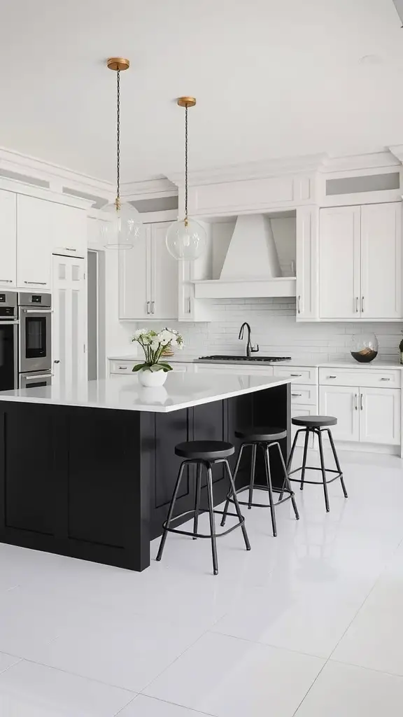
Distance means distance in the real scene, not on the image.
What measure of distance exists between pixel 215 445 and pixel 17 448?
1.14m

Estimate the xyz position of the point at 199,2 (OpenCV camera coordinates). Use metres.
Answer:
(-0.01, -1.82, 3.33)

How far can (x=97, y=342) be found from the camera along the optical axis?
7730mm

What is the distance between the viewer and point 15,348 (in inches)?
232

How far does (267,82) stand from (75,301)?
3348 millimetres

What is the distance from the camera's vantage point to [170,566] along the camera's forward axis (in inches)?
135

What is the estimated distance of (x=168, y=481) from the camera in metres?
3.99

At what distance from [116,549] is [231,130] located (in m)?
3.64

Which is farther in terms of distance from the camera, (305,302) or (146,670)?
(305,302)

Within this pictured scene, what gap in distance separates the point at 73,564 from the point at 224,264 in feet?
14.1

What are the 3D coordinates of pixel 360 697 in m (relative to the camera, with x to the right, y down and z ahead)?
(0.54, 1.14, 2.20)

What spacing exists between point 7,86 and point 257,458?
329 cm

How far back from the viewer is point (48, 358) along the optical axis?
6.33 m

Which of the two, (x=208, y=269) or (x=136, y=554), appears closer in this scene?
(x=136, y=554)

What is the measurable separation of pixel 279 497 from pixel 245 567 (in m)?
1.39

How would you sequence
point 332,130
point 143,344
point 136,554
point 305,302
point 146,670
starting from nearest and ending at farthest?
point 146,670, point 136,554, point 143,344, point 332,130, point 305,302

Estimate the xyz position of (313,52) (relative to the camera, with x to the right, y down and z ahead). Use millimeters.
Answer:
(675, -1840, 3920)

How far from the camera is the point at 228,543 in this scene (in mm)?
3801

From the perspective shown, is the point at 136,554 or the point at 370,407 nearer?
the point at 136,554

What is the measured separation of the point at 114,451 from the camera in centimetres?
343

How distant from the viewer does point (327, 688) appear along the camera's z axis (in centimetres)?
225

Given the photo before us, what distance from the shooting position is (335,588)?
10.2ft

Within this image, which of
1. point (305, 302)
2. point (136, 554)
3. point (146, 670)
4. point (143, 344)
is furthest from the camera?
point (305, 302)
